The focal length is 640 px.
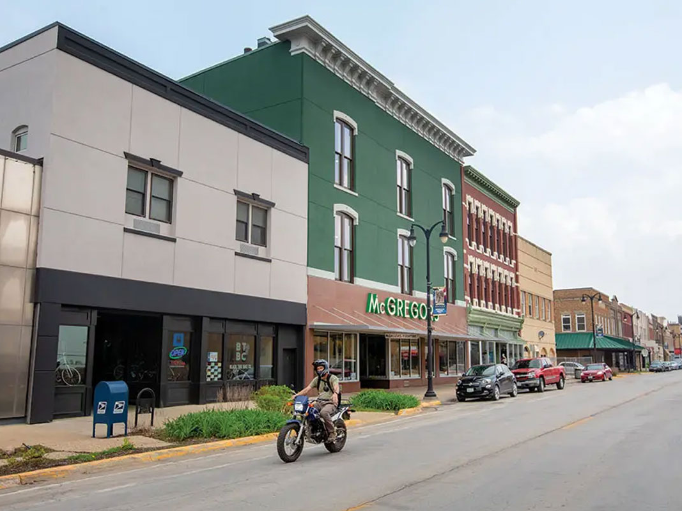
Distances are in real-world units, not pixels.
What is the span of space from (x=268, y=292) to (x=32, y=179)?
9.76 meters

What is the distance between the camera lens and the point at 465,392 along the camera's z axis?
2651 centimetres

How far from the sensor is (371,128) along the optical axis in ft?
103

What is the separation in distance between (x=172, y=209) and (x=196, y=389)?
228 inches

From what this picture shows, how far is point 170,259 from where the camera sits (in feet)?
65.2

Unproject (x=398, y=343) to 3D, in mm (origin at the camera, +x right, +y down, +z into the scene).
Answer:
(2970, 4565, 32911)

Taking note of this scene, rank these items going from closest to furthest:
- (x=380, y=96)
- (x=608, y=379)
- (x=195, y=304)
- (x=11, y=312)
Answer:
(x=11, y=312)
(x=195, y=304)
(x=380, y=96)
(x=608, y=379)

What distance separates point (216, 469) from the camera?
416 inches

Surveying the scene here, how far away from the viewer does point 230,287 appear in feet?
72.6

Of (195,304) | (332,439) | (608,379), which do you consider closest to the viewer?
(332,439)

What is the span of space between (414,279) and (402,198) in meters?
4.38

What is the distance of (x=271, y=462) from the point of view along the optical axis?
1113cm

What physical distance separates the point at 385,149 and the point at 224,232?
13086 millimetres

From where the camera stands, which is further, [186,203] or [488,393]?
[488,393]

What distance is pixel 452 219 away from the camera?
4034 centimetres

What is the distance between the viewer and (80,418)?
16.7m

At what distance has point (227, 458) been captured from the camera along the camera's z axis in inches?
465

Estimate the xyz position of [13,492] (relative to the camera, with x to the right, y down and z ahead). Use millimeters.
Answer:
(-4575, 3320, 8974)

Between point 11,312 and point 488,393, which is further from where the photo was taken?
point 488,393

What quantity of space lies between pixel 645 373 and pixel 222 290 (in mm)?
66466

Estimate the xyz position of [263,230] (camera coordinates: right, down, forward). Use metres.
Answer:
(-2.96, -0.94, 24.30)

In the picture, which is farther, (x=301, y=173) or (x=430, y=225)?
(x=430, y=225)

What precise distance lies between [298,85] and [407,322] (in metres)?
13.3
